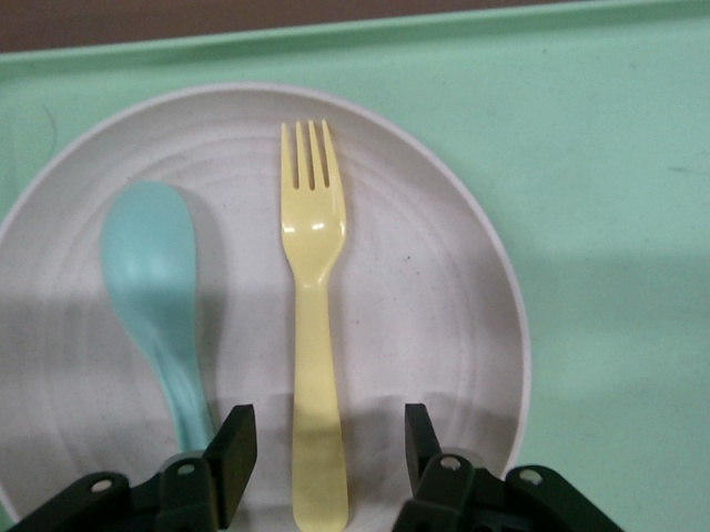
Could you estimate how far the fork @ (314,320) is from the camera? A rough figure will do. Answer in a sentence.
I'd estimate 0.17 metres.
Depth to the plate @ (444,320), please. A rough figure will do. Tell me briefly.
Depth: 0.17 metres.
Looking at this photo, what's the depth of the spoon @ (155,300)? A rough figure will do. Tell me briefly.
0.16 metres, roughly.
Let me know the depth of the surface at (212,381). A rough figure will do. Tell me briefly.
Roughly 0.18 metres from the viewpoint.
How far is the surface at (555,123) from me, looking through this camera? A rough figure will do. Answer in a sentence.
The depth is 0.17 metres.
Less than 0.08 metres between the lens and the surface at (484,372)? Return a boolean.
false
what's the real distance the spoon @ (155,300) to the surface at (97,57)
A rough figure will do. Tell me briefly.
Best guess: 0.10 metres.
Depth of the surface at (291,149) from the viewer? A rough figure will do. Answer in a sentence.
It's 0.16 metres away.
